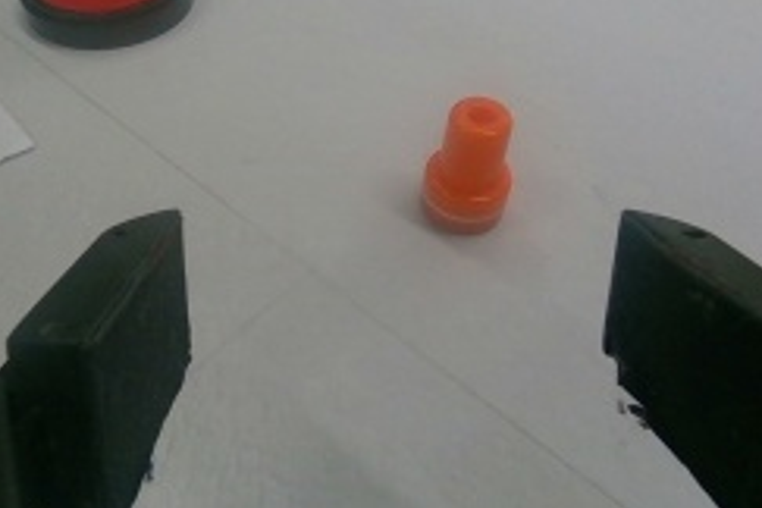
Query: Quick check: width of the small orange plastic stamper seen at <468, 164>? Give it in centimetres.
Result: 2.4 centimetres.
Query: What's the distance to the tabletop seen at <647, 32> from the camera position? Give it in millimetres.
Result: 281 millimetres.
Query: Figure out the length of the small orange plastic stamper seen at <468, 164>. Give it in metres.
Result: 0.040 metres.
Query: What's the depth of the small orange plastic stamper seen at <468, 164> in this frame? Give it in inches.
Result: 7.5 inches.
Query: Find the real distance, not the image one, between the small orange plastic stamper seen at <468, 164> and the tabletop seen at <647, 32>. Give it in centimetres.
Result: 14.2 centimetres.
